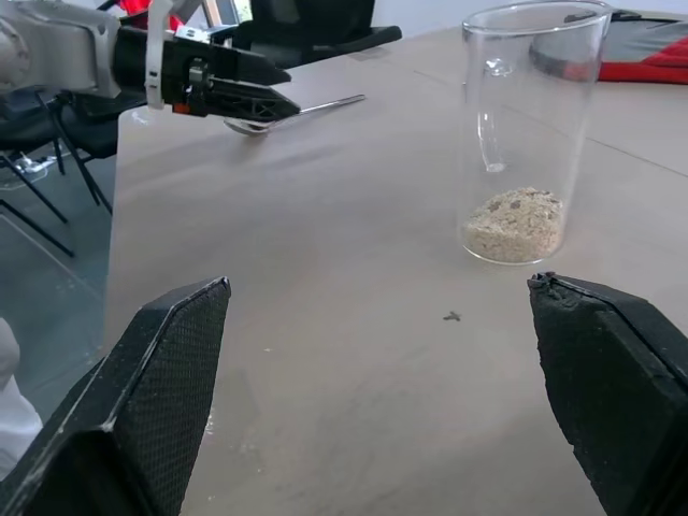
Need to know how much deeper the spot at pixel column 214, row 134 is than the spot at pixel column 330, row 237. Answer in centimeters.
19.4
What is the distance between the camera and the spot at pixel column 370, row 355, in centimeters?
18.3
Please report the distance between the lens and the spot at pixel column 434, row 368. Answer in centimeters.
17.1
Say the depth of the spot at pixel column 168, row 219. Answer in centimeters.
31.3
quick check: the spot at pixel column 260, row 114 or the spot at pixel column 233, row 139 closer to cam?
spot at pixel column 260, row 114
